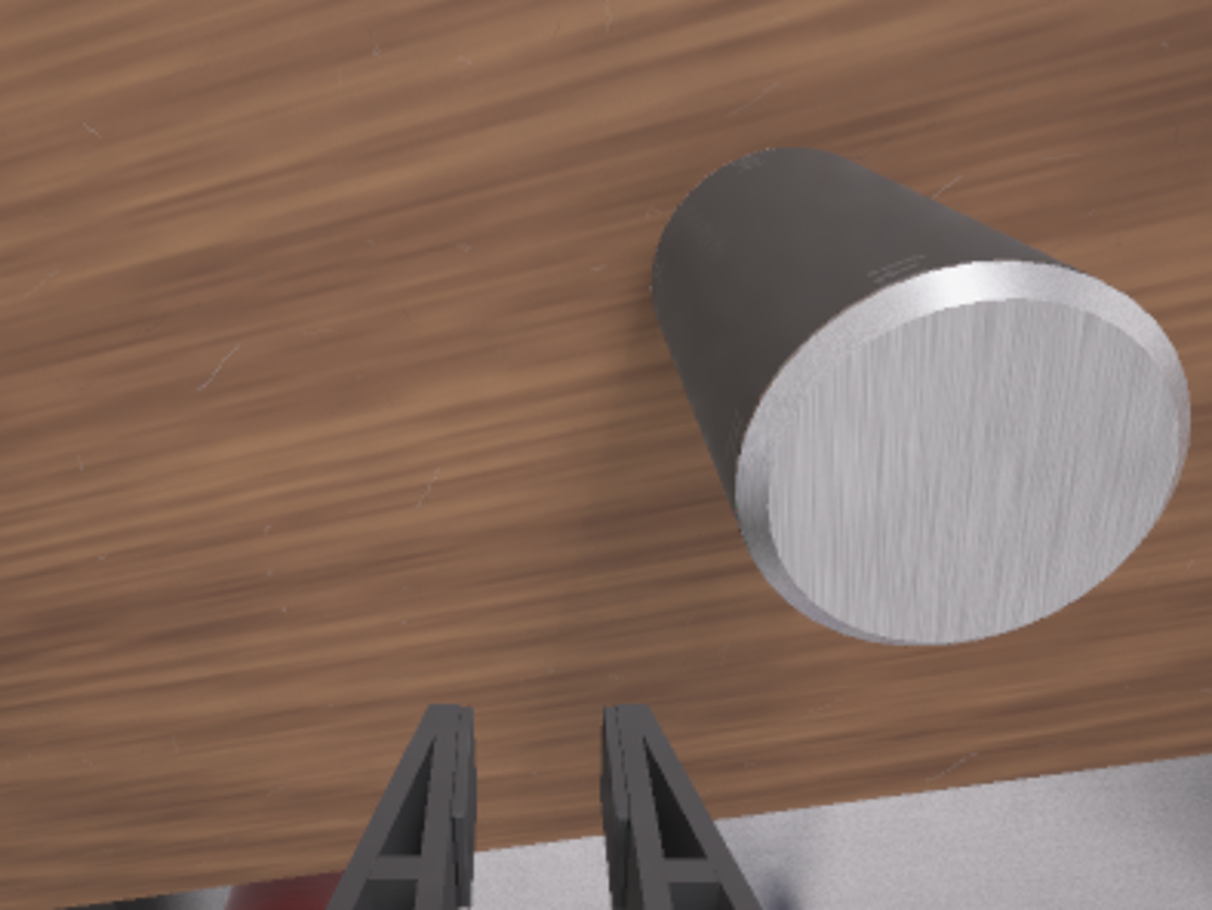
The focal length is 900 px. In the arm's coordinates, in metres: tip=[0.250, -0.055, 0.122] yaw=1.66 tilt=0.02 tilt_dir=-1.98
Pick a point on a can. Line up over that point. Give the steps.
Can: pixel (912, 401)
Going straight down, the gripper lands at: (536, 371)
Gap right in the picture ≈ 0.054 m
Gap up in the picture ≈ 0.042 m (measured parallel to the ground, though from here the point appears below the landing spot)
Picture right, in the arm's axes = (cos(yaw), sin(yaw)) = (cos(1.66), sin(1.66)) = (-0.089, 0.996)
Picture up, in the arm's axes = (-sin(yaw), cos(yaw)) = (-0.996, -0.089)
Move = gap right × picture right + gap up × picture up = 0.054 × (-0.089, 0.996) + 0.042 × (-0.996, -0.089) = (-0.047, 0.050) m
Goal = tip + move = (0.250, -0.055) + (-0.047, 0.050) = (0.203, -0.005) m
Length of the move = √((-0.047)² + 0.050²) = 0.069 m
Already lined up (within 0.02 m)? 0.069 ≥ 0.02, so no
